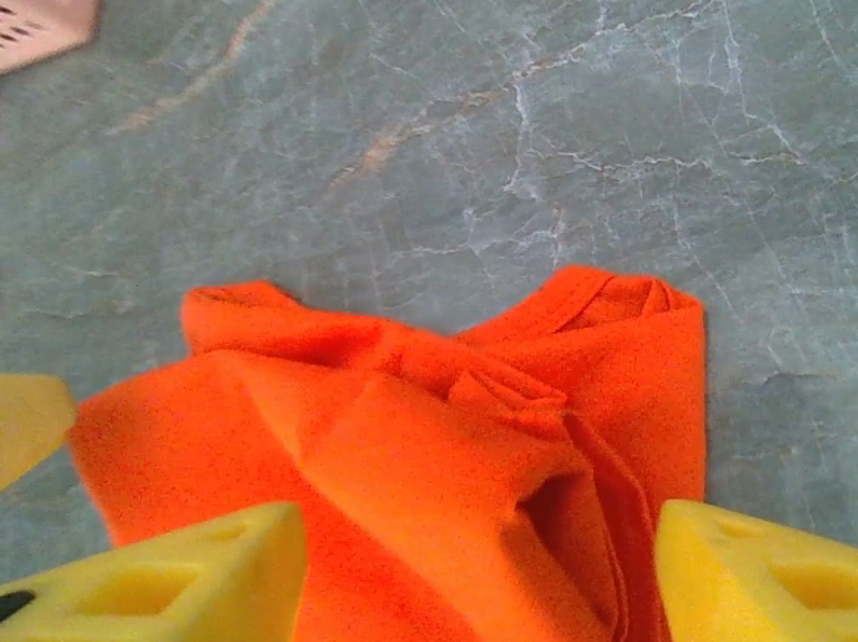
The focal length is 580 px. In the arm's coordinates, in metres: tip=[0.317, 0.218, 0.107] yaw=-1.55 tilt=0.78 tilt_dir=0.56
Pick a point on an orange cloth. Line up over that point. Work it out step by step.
Orange cloth: at (480, 477)
Going straight down, the gripper lands at: (570, 497)
Gap right in the picture ≈ -0.013 m
Gap up in the picture ≈ 0.005 m
Picture right, in the arm's axes = (cos(yaw), sin(yaw)) = (cos(-1.55), sin(-1.55)) = (0.021, -1.000)
Picture up, in the arm's axes = (-sin(yaw), cos(yaw)) = (1.000, 0.021)
Move = gap right × picture right + gap up × picture up = -0.013 × (0.021, -1.000) + 0.005 × (1.000, 0.021) = (0.005, 0.013) m
Target = tip + move = (0.317, 0.218) + (0.005, 0.013) = (0.322, 0.231) m
Distance to move = √(0.005² + 0.013²) = 0.014 m
Lined up before the move (within 0.02 m)? 0.014 < 0.02, so yes
